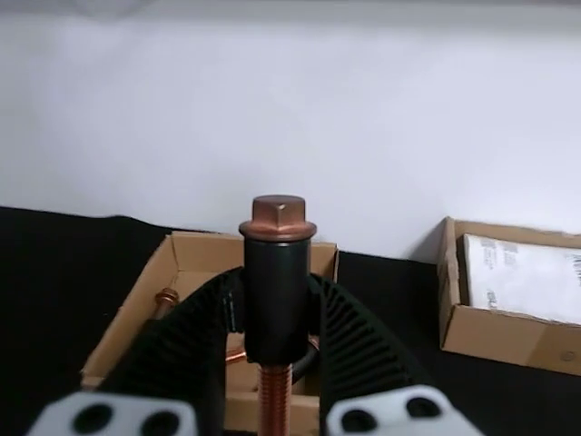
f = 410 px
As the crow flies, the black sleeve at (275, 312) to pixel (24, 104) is 16.0 inches.
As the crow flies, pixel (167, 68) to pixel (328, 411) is 13.2 inches.
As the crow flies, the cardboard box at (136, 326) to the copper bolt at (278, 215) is 9.9 inches.
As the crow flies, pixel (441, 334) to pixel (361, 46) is 9.0 inches.
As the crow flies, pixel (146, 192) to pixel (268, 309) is 13.8 inches.
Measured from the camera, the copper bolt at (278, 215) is 4.3 inches away.
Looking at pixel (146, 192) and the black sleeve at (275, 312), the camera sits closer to the black sleeve at (275, 312).
